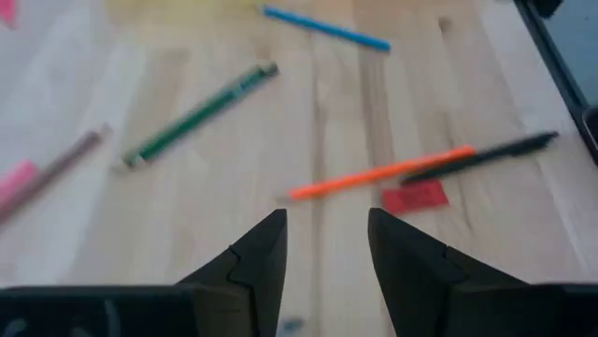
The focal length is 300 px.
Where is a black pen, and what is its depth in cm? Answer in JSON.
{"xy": [534, 143], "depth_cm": 25.2}
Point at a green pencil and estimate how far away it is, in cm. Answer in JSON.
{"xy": [140, 155], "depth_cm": 27.1}
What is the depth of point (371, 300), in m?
0.208
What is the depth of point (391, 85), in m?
0.299
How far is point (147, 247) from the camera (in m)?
0.235
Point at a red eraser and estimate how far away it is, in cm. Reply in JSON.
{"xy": [420, 196], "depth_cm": 23.6}
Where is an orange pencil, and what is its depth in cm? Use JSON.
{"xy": [407, 167], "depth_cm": 25.2}
